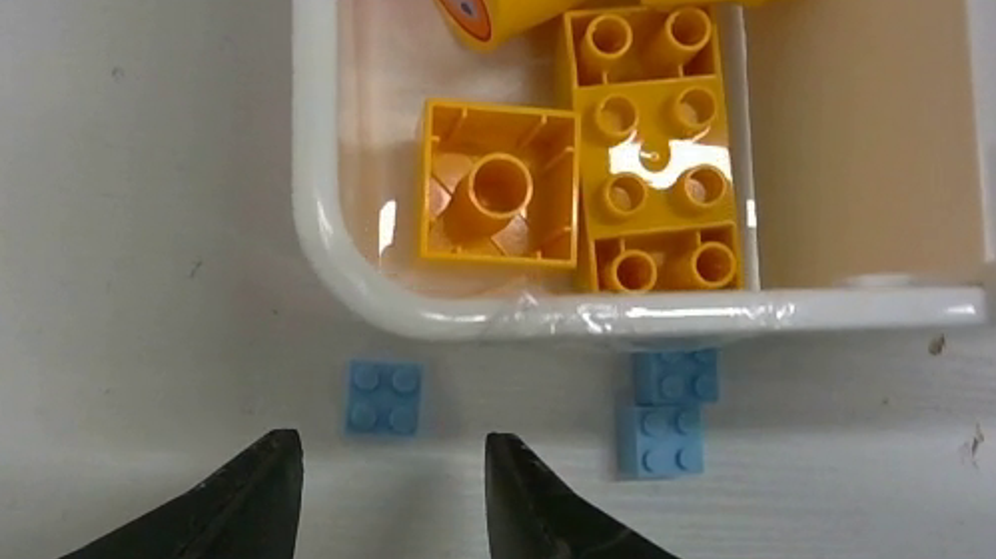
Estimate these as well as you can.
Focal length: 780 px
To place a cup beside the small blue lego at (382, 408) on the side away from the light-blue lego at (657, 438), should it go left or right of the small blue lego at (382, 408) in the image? Left
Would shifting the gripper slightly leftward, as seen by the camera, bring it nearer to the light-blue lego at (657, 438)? No
